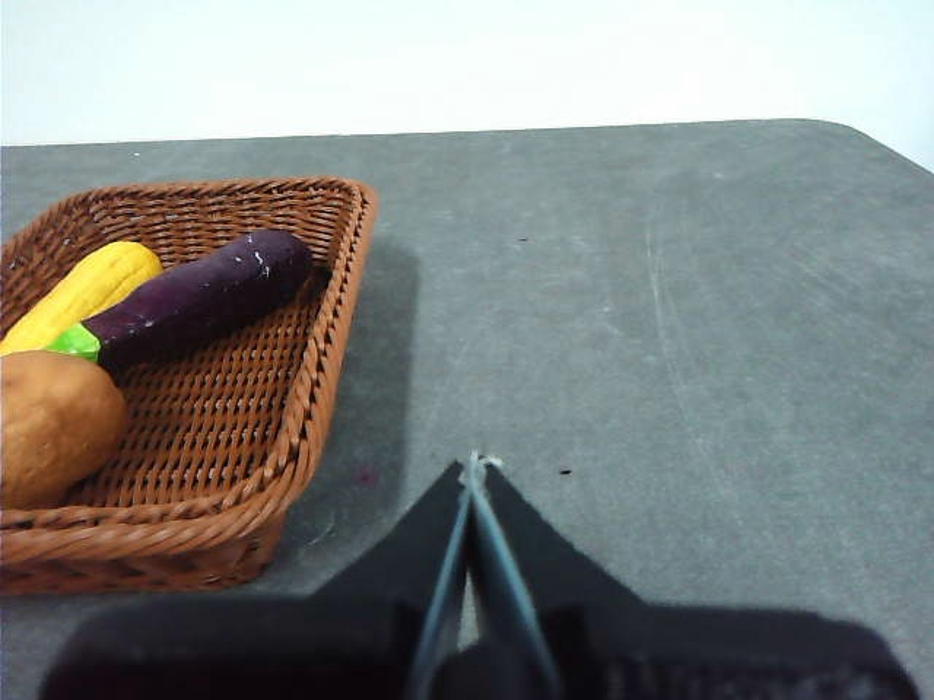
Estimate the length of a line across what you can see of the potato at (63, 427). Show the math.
Actual size ~ 5.4 cm
Endpoints: (63, 355), (63, 496)
Apparent size = 496 - 355 = 141 px
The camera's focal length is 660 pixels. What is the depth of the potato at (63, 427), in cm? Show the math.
Depth = focal length * actual size / apparent size = 660 * 5.4 / 141 = 25.3 cm
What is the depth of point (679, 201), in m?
0.545
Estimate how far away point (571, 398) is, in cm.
33.5
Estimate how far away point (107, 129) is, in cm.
69.8
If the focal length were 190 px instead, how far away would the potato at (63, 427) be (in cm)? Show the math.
Depth = focal length * actual size / apparent size = 190 * 5.4 / 141 = 7.3 cm
